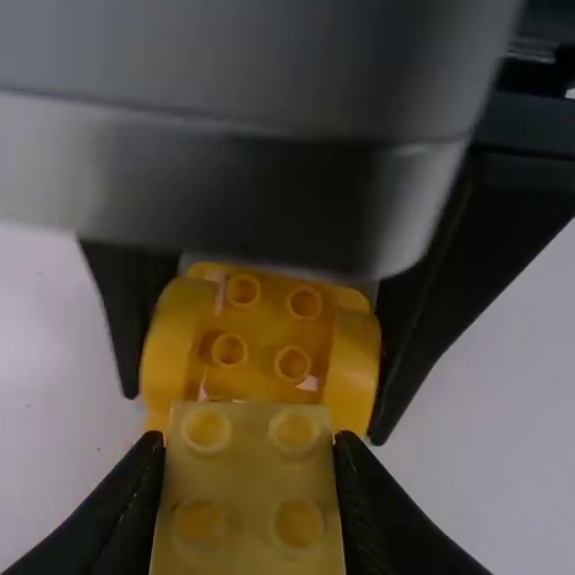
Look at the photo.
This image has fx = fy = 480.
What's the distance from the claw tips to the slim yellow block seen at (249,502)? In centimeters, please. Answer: Around 0.9 cm, I'd say.
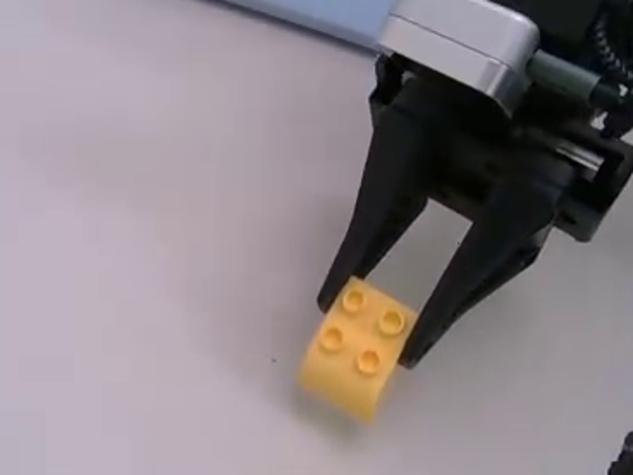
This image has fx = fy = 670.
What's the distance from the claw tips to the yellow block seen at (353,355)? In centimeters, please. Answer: Around 15.1 cm, I'd say.
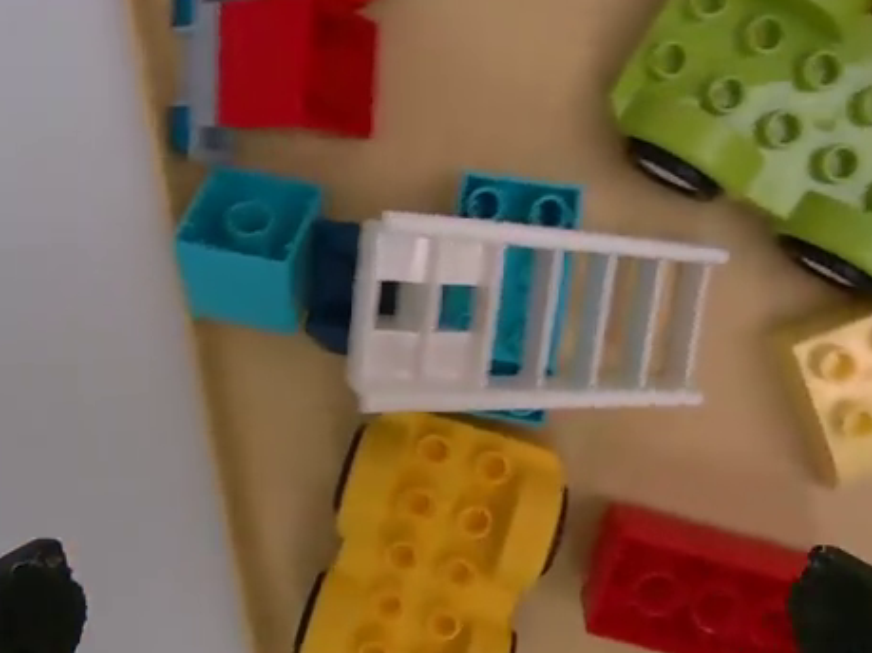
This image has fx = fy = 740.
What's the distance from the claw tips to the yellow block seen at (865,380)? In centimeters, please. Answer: Around 15.1 cm, I'd say.
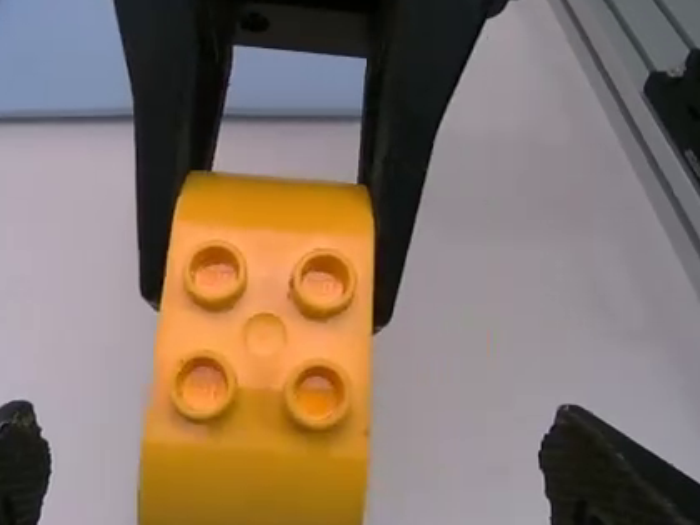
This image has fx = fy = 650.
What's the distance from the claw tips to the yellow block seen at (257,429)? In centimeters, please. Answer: Around 0.8 cm, I'd say.
